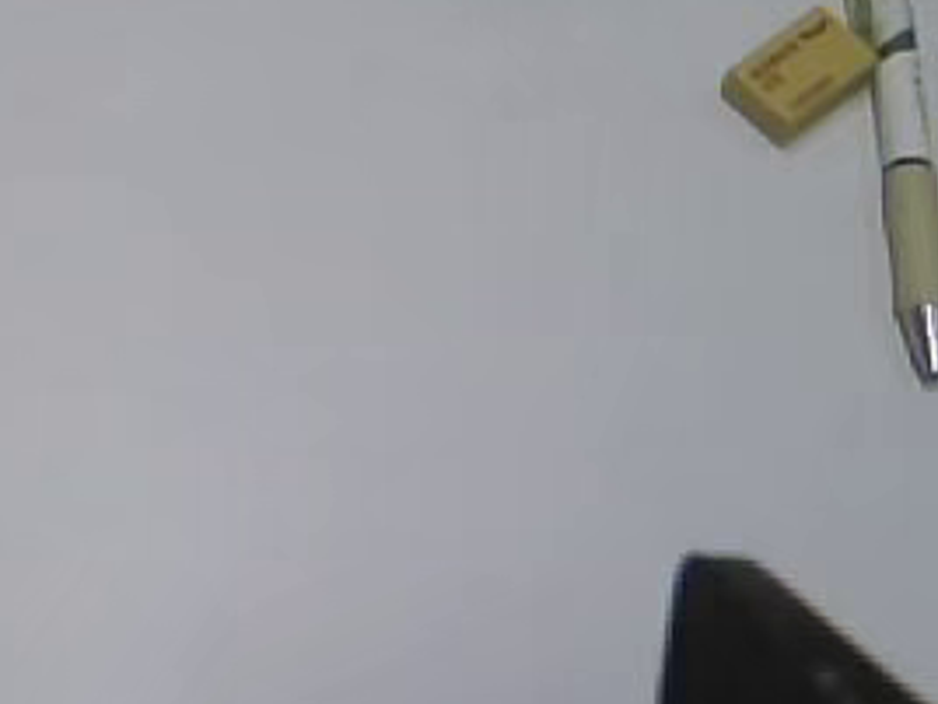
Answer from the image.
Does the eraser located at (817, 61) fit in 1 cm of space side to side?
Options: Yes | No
No
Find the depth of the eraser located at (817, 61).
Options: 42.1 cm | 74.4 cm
42.1 cm
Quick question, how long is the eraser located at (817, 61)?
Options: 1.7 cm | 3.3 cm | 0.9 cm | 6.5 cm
3.3 cm
